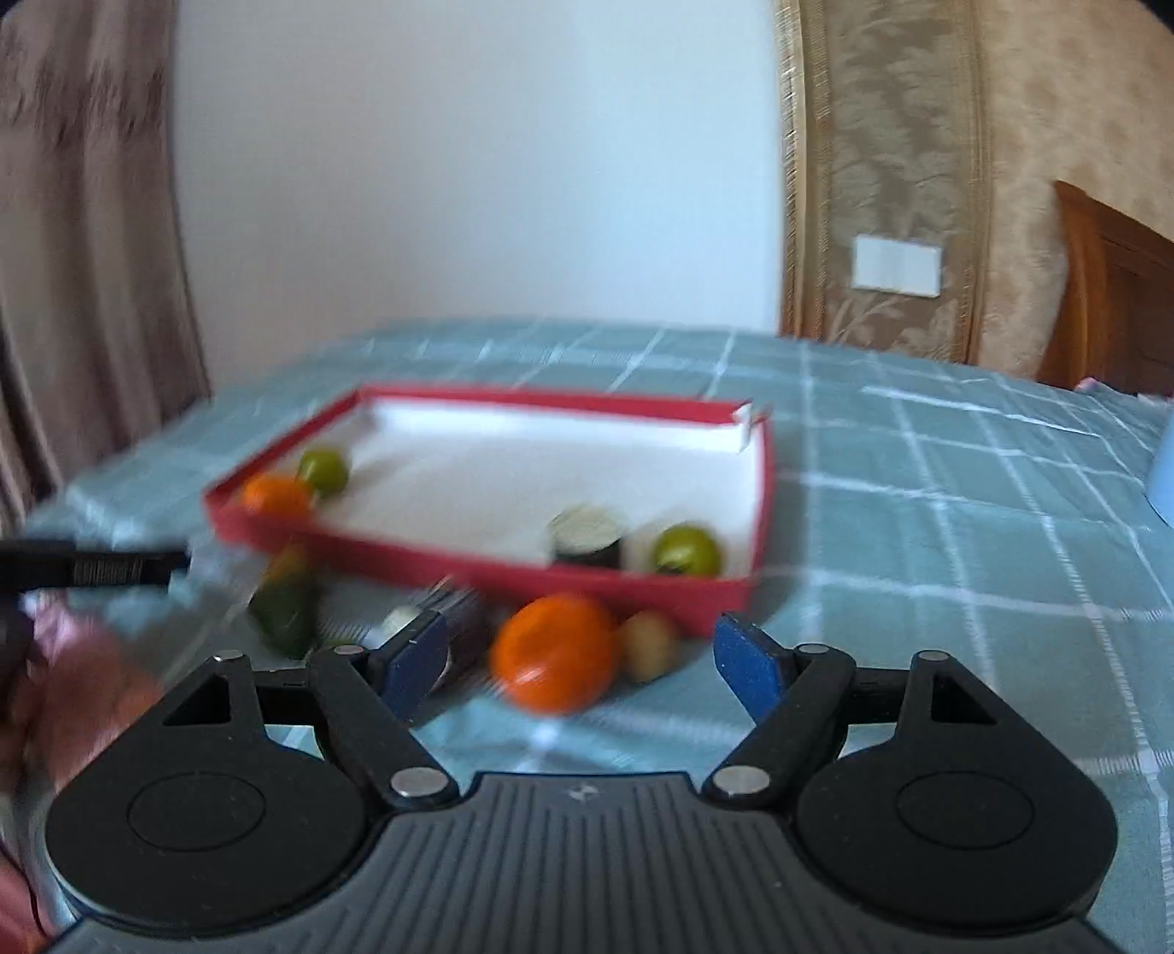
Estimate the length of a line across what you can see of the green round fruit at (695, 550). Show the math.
Physical size ~ 3.0 cm
Edge pixels: (654, 546), (721, 553)
Size in pixels = sqrt((721 - 654)**2 + (553 - 546)**2) = 67 px
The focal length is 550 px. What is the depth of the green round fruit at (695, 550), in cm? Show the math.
Distance = focal length * physical size / size in pixels = 550 * 3.0 / 67 = 24.6 cm
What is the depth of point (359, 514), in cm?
32.1
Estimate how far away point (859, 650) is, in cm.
21.0
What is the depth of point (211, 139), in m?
0.790
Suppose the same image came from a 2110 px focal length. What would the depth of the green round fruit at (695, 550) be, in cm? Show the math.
Distance = focal length * physical size / size in pixels = 2110 * 3.0 / 67 = 94.5 cm
